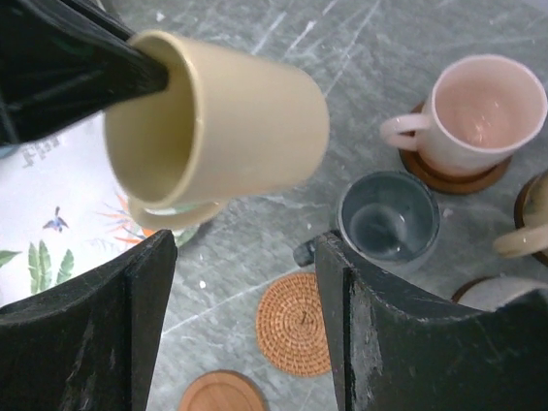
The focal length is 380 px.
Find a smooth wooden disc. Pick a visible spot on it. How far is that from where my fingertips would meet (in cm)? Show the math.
Where the fingertips would meet: at (251, 235), depth ≈ 14.9 cm
Smooth wooden disc: at (223, 398), depth ≈ 37.4 cm
Ahead = object depth - fingertip depth = 37.4 - 14.9 = 22.5 cm
Right of the fingertips ≈ -3.2 cm
Down from the fingertips ≈ 18.8 cm
Straight-line distance = √(ahead² + right² + down²) = √(22.5² + (-3.2)² + 18.8²) = 29.5 cm
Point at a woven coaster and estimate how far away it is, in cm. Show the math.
Position in the image: (292, 339)
Opposite edges: (281, 278), (297, 375)
Apparent size = √((297 - 281)² + (375 - 278)²) = 98 px
Actual size ≈ 9.4 cm
Distance = focal length × actual size / apparent size = 380 × 9.4 / 98 = 36.4 cm
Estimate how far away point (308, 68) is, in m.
0.458
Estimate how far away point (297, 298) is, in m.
0.387
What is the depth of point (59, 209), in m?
0.461
